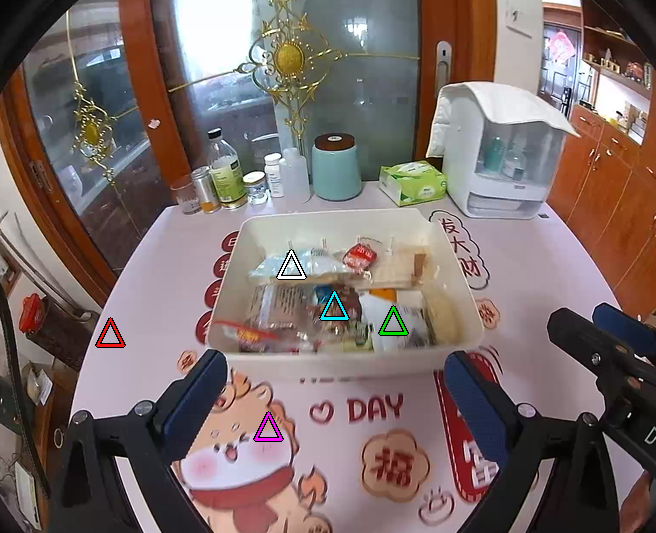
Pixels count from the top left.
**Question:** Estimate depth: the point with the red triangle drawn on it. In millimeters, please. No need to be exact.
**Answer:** 382 mm

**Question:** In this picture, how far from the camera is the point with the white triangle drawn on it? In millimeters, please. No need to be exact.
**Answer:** 336 mm

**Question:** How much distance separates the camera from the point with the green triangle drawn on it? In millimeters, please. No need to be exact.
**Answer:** 303 mm

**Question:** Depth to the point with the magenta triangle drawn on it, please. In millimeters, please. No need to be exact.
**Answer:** 278 mm

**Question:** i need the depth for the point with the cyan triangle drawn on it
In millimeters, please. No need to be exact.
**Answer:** 348 mm

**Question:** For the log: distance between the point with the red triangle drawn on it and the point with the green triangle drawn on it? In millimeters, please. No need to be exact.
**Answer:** 522 mm

